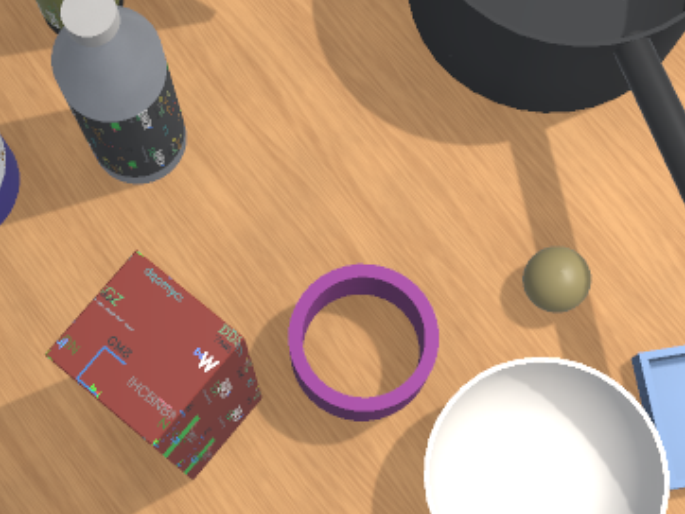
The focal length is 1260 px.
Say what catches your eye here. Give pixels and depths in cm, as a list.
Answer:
- bowl (545, 479): 80.3 cm

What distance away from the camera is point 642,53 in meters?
0.756

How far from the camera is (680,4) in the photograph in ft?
2.911

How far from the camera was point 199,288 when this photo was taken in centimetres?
83.4

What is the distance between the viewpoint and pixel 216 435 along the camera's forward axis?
756 mm
